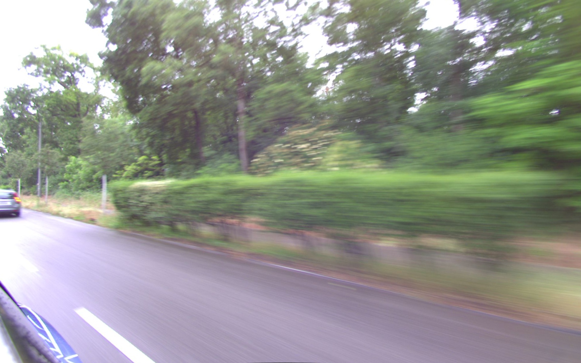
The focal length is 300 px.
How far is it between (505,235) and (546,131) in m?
5.75

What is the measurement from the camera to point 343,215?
5.12 meters

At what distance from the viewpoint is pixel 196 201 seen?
7.80 m

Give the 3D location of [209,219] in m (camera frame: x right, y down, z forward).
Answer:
(-2.05, 1.01, 8.13)

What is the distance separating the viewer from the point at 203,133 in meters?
24.4

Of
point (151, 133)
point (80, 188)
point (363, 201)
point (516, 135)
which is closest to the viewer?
point (363, 201)

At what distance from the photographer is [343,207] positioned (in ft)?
16.4

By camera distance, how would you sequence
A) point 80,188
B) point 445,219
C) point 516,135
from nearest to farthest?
point 445,219, point 516,135, point 80,188

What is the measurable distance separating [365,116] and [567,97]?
7.85 meters

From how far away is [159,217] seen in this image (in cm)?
907

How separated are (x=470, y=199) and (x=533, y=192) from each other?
0.64m

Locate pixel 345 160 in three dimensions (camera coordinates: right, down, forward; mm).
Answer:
(2296, -758, 11702)

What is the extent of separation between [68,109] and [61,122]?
11280 millimetres

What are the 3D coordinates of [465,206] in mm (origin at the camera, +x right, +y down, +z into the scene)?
(2291, 317, 3853)

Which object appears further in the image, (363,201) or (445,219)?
(363,201)

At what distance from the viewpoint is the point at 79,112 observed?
4691 centimetres

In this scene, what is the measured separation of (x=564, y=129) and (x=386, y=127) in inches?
306

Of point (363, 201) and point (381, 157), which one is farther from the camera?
point (381, 157)

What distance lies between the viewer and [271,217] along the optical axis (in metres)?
6.10

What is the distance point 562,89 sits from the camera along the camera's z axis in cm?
727

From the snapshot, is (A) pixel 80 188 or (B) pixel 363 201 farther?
(A) pixel 80 188

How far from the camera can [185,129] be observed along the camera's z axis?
22.1m

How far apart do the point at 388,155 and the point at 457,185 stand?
10327mm
